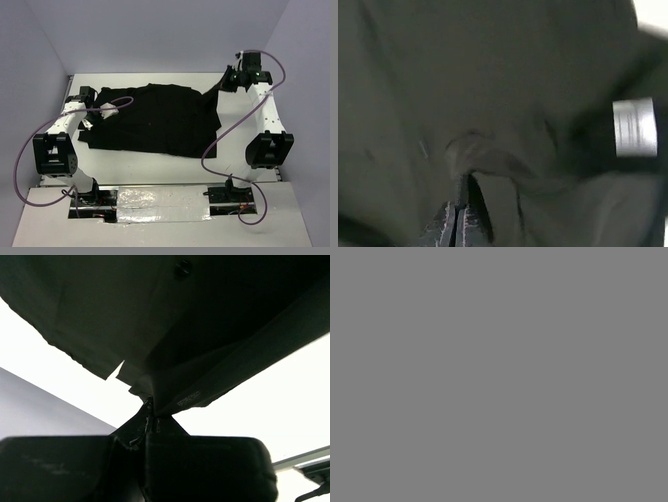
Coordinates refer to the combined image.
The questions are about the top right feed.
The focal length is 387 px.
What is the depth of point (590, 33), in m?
0.334
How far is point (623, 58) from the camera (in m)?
0.323
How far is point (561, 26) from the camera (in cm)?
34.6
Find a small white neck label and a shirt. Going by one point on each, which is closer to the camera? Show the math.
Small white neck label: pixel (634, 127), depth ≈ 33.3 cm
Shirt: pixel (396, 97), depth ≈ 46.2 cm
Compare the depths: 33.3 < 46.2
Closer: small white neck label
